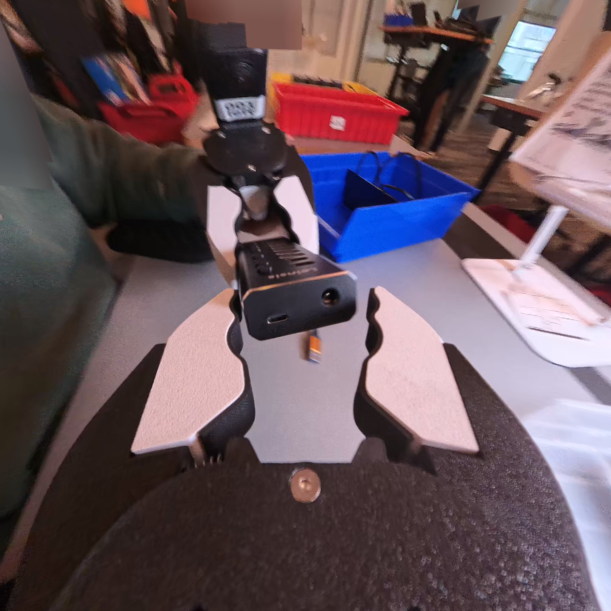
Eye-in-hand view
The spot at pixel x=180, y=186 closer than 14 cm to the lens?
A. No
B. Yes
A.
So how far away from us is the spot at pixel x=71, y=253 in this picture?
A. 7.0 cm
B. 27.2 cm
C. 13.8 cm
B.
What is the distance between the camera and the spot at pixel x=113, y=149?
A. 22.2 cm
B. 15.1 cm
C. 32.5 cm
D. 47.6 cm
C.
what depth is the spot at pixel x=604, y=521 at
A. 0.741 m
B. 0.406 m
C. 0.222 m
C.
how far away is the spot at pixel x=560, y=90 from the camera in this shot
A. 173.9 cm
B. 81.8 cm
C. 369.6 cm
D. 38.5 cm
A.
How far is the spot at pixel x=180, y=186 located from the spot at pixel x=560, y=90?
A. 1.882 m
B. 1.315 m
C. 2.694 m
C.
